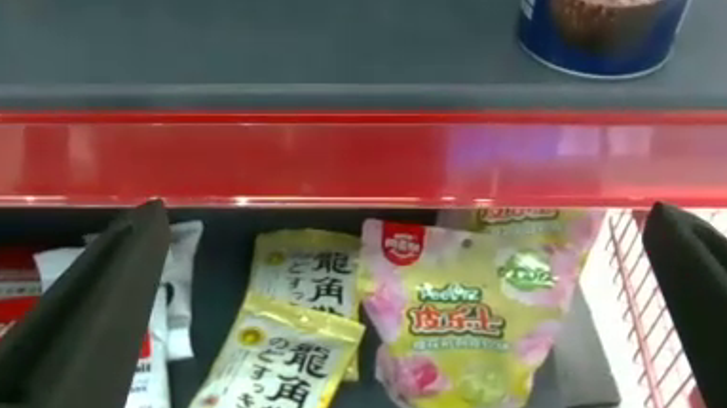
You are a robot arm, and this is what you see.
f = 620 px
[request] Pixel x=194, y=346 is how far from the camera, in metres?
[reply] Around 0.658 metres
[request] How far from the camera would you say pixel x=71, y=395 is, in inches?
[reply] Around 3.1 inches
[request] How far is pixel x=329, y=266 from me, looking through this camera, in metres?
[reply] Around 0.692 metres
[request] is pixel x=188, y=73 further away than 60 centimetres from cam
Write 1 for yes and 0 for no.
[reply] 0
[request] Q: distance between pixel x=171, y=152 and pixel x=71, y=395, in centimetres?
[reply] Around 17.7 centimetres
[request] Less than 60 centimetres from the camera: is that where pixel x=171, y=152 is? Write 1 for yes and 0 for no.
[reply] 1
